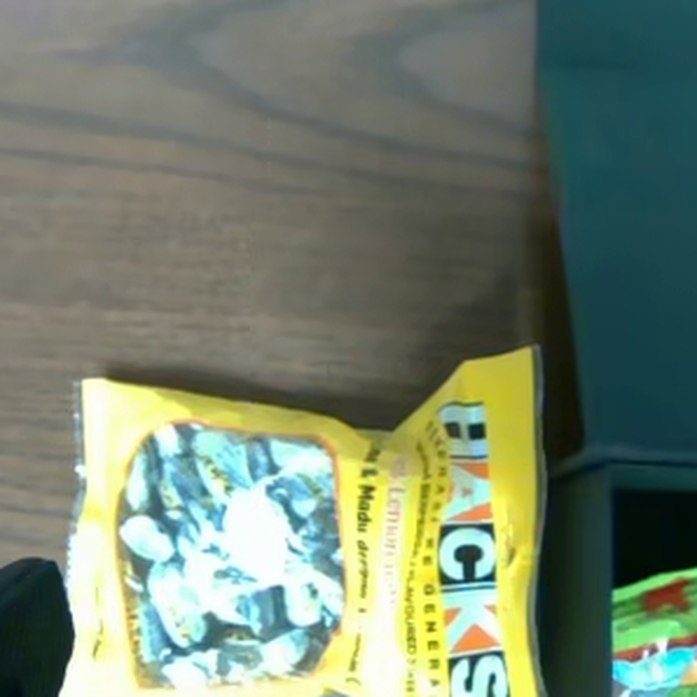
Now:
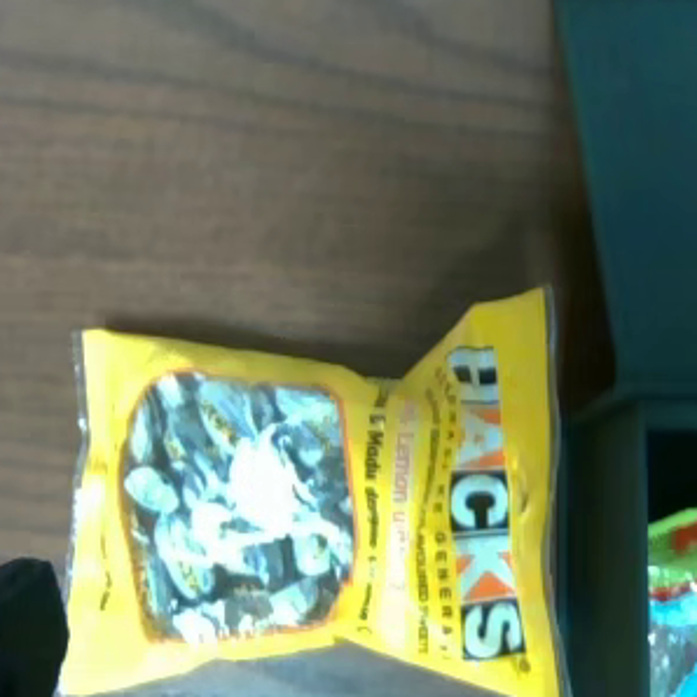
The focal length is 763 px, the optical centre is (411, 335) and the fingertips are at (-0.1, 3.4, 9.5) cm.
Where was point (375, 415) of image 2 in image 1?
[367, 468]
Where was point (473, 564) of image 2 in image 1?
[461, 617]
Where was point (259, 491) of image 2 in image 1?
[252, 541]
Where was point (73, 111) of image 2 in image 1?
[80, 164]
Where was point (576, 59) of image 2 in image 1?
[555, 129]
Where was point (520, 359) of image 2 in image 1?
[508, 414]
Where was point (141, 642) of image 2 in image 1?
[132, 688]
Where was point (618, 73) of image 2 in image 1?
[594, 144]
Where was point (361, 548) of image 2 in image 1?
[351, 599]
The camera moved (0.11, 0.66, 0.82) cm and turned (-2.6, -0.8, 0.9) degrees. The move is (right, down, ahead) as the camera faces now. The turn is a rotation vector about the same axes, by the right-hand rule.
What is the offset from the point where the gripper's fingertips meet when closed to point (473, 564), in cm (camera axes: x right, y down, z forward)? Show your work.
In image 1: (461, 617)
Lens distortion: small
With the camera's turn undone = (461, 617) rotated by (2.6, 0.8, -0.9) degrees = (475, 578)
Shift in y = 578 - 564 = 14 px
Pixels from centre = 578 - 335 = 243 px
Depth = (focal length * move down - pixels from centre * move ahead) / shift = (763 * 0.66 - 243 * 0.82) / 14 = (503.58 - 199.26) / 14 = 304.32 / 14 = 21.7 cm
Right of the camera = (x - centre x) * depth / focal length = (473 - 411) * 21.7 / 763 = 1.8 cm
Down from the camera = (y - centre y) * depth / focal length = (564 - 335) * 21.7 / 763 = 6.5 cm
From the fingertips = (right, down, depth) - fingertips = (1.8, 6.5, 21.7) - (-0.1, 3.4, 9.5) = (1.9, 3.1, 12.2) cm
If I closed now, would that point be between the fingertips? no
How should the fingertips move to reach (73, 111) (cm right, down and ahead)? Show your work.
In image 1: (80, 164)
Lens distortion: small
With the camera's turn undone = (80, 164) rotated by (2.6, 0.8, -0.9) degrees = (86, 134)
Shift in y = 134 - 111 = 23 px
Pixels from centre = 134 - 335 = -201 px
Depth = (focal length * move down - pixels from centre * move ahead) / shift = (763 * 0.66 - (-201) * 0.82) / 23 = (503.58 - (-164.82)) / 23 = 668.4 / 23 = 29.1 cm
Right of the camera = (x - centre x) * depth / focal length = (73 - 411) * 29.1 / 763 = -12.9 cm
Down from the camera = (y - centre y) * depth / focal length = (111 - 335) * 29.1 / 763 = -8.5 cm
From the fingertips = (right, down, depth) - fingertips = (-12.9, -8.5, 29.1) - (-0.1, 3.4, 9.5) = (-12.8, -11.9, 19.6) cm
If I closed now, would that point be between the fingertips? no
